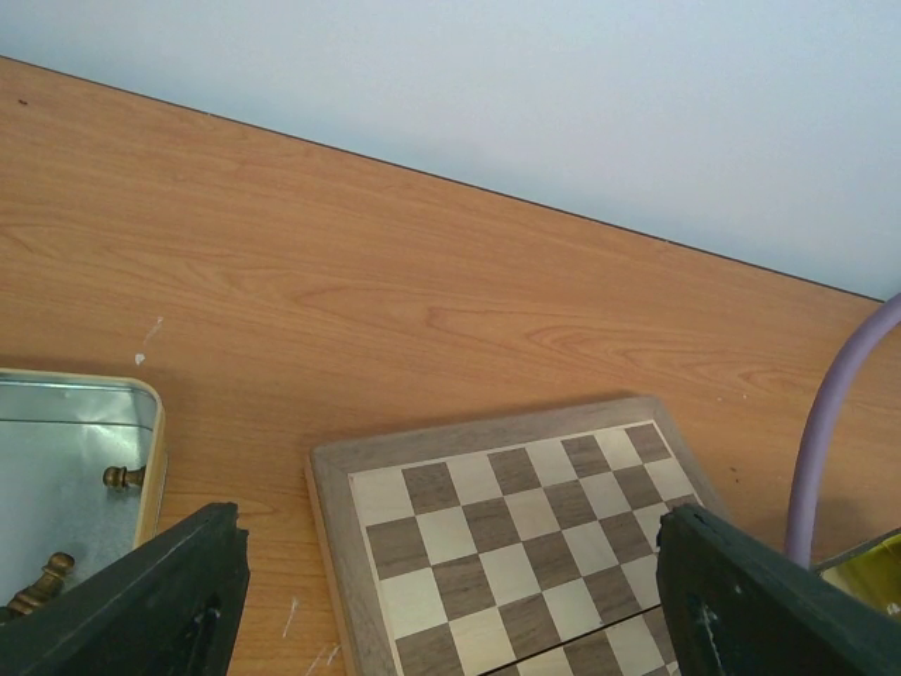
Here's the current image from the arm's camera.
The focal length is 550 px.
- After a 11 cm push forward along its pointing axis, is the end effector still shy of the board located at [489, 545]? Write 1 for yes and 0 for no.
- 1
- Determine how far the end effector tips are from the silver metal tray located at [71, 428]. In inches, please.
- approximately 11.8 in
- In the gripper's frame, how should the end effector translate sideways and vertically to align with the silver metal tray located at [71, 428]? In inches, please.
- 8.4 in left, 4.0 in down
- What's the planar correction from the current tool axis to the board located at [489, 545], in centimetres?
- 2.2 cm right, 17.6 cm down
